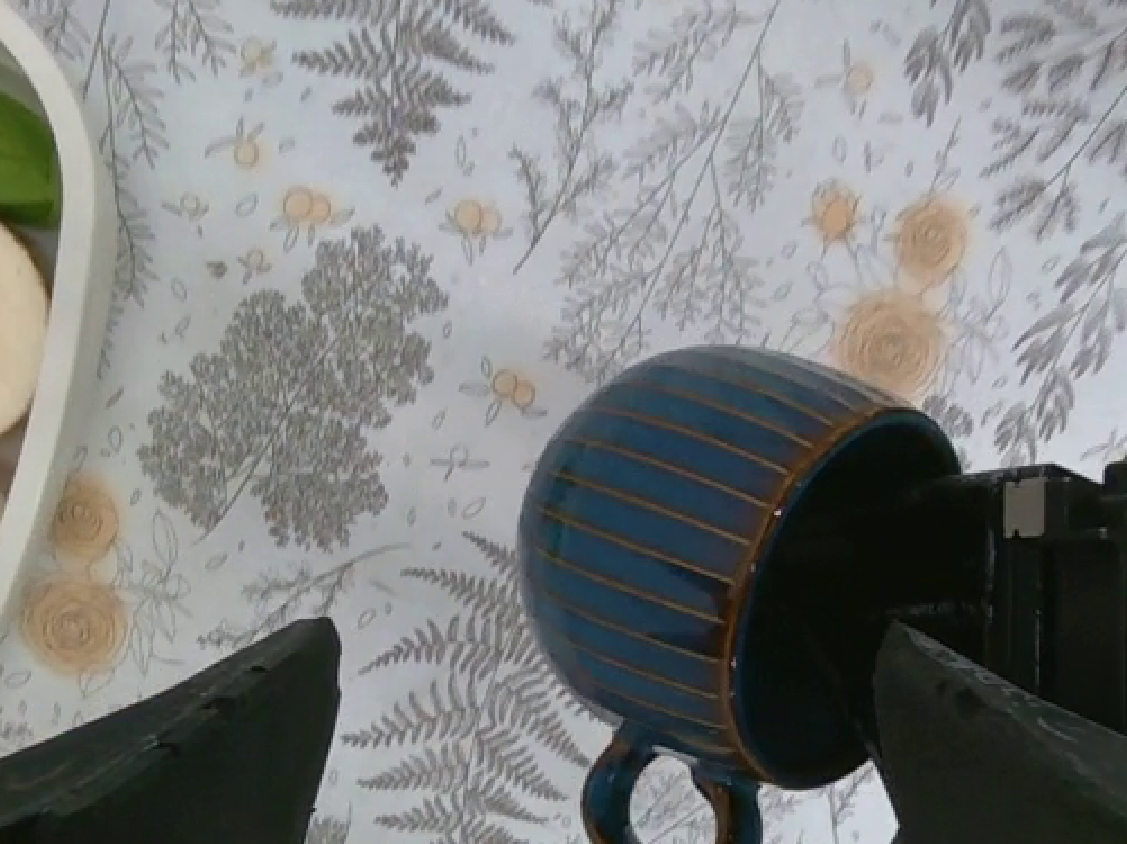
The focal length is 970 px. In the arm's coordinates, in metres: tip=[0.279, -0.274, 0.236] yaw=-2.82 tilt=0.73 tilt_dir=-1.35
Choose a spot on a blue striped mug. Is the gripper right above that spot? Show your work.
Blue striped mug: at (680, 566)
Spot straight below the gripper: (590, 602)
Gap right in the picture ~ 0.014 m
Gap up in the picture ~ 0.008 m
Picture right, in the arm's axes = (cos(yaw), sin(yaw)) = (cos(-2.82), sin(-2.82)) = (-0.949, -0.316)
Picture up, in the arm's axes = (-sin(yaw), cos(yaw)) = (0.316, -0.949)
Move = gap right * picture right + gap up * picture up = 0.014 * (-0.949, -0.316) + 0.008 * (0.316, -0.949) = (-0.011, -0.012) m
New position = tip + move = (0.279, -0.274) + (-0.011, -0.012) = (0.268, -0.286) m
Distance to move = sqrt((-0.011)**2 + (-0.012)**2) = 0.016 m
Lined up (within 0.02 m)? 0.016 < 0.02, so yes
